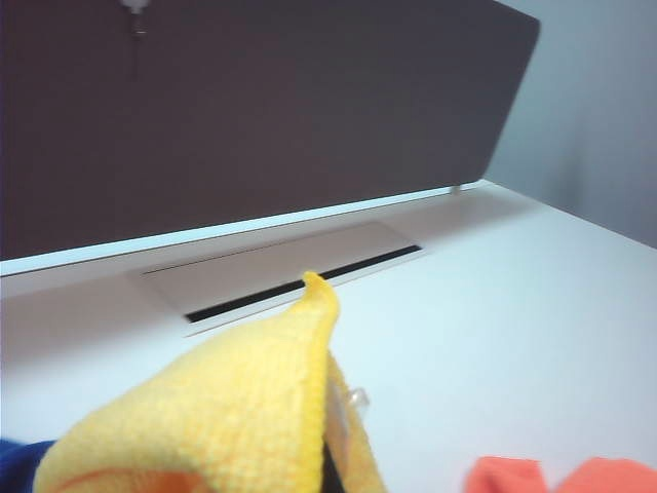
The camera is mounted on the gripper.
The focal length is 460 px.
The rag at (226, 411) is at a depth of 7.8cm.
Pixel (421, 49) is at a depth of 66.4cm.
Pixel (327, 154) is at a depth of 62.9cm.
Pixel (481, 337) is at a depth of 49.7cm.
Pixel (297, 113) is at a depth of 55.6cm.
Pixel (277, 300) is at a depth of 47.4cm.
